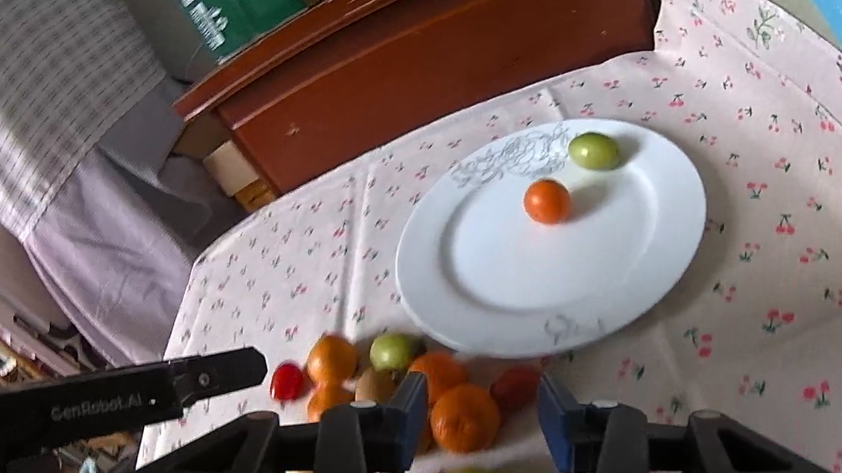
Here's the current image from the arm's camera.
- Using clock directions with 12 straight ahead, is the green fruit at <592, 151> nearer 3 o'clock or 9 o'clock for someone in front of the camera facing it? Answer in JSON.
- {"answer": "9 o'clock"}
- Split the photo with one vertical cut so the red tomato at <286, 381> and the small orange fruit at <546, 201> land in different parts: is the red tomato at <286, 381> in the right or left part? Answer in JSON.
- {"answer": "left"}
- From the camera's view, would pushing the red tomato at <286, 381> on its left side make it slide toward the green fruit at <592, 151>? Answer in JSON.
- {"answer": "yes"}
